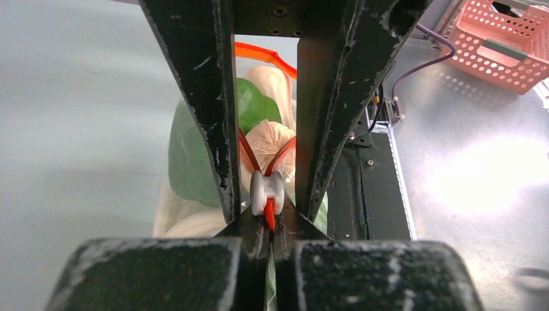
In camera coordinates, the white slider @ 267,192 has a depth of 0.101 meters.
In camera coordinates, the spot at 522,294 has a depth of 0.348 meters.
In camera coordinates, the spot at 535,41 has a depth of 0.688 meters.
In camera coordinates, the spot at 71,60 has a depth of 0.492 meters.
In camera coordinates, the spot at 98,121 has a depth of 0.422 meters.
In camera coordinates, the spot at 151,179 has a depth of 0.376 meters.
